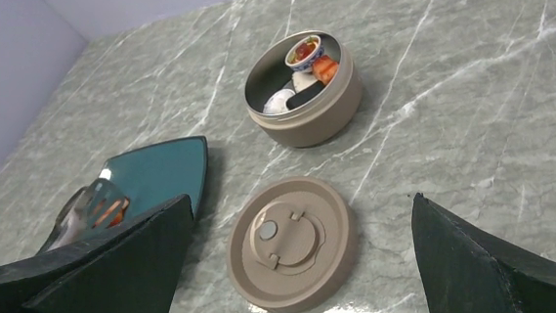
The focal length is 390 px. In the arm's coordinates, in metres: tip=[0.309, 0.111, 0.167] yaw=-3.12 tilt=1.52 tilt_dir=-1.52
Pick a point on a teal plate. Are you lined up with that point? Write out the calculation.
Teal plate: pixel (154, 173)
Where the gripper would land if lowered straight down: (409, 309)
Gap right in the picture: about -0.269 m
Gap up in the picture: about 0.176 m
Picture right, in the arm's axes = (cos(yaw), sin(yaw)) = (cos(-3.12), sin(-3.12)) = (-1.000, -0.022)
Picture up, in the arm's axes = (-sin(yaw), cos(yaw)) = (0.022, -1.000)
Move = gap right * picture right + gap up * picture up = -0.269 * (-1.000, -0.022) + 0.176 * (0.022, -1.000) = (0.273, -0.170) m
New position = tip + move = (0.309, 0.111) + (0.273, -0.170) = (0.582, -0.059) m
Distance to move = sqrt(0.273^2 + (-0.170)^2) = 0.322 m
Lined up (within 0.02 m)? 0.322 >= 0.02, so no
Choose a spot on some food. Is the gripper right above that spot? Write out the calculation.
Food: pixel (323, 67)
Where the gripper would land if lowered straight down: (409, 309)
Gap right in the picture: about -0.037 m
Gap up in the picture: about 0.212 m
Picture right, in the arm's axes = (cos(yaw), sin(yaw)) = (cos(-3.12), sin(-3.12)) = (-1.000, -0.022)
Picture up, in the arm's axes = (-sin(yaw), cos(yaw)) = (0.022, -1.000)
Move = gap right * picture right + gap up * picture up = -0.037 * (-1.000, -0.022) + 0.212 * (0.022, -1.000) = (0.042, -0.211) m
New position = tip + move = (0.309, 0.111) + (0.042, -0.211) = (0.351, -0.100) m
Distance to move = sqrt(0.042^2 + (-0.211)^2) = 0.215 m
Lined up (within 0.02 m)? 0.215 >= 0.02, so no
